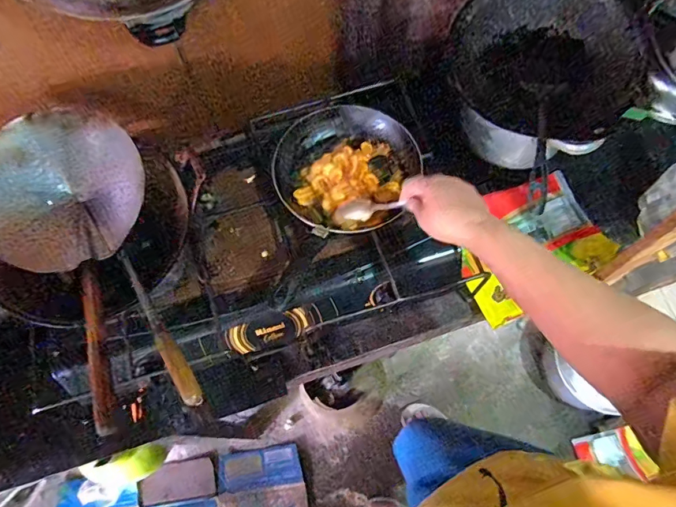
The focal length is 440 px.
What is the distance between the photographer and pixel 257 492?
1.240 m

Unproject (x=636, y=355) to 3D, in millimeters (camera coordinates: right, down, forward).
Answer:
(262, 91, 376)

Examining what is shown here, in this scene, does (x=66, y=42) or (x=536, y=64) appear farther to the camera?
(x=536, y=64)

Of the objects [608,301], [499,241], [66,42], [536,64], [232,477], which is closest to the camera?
[608,301]

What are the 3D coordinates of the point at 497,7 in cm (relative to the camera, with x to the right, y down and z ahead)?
(27.9, -42.2, 81.9)

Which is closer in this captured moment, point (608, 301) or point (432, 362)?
point (608, 301)

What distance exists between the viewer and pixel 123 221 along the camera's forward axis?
27.01 inches

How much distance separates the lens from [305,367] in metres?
0.790

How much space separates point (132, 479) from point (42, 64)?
1.090 meters

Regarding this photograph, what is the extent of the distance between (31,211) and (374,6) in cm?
63.6

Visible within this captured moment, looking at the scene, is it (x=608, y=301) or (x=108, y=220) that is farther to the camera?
(x=108, y=220)

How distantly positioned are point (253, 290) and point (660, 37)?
0.939 m

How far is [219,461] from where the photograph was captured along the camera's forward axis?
1268mm

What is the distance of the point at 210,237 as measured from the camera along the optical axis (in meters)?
0.755

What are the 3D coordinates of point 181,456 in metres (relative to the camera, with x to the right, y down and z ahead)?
(-0.472, 0.619, 1.261)

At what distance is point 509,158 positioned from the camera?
2.728ft

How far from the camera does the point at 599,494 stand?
23.2 centimetres

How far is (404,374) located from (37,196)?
1063 millimetres

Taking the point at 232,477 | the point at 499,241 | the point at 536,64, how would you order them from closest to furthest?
the point at 499,241
the point at 536,64
the point at 232,477

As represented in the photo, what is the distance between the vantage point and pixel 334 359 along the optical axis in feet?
2.614

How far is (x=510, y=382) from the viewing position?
51.82 inches

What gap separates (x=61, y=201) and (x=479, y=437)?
781 mm

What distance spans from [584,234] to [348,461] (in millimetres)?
894
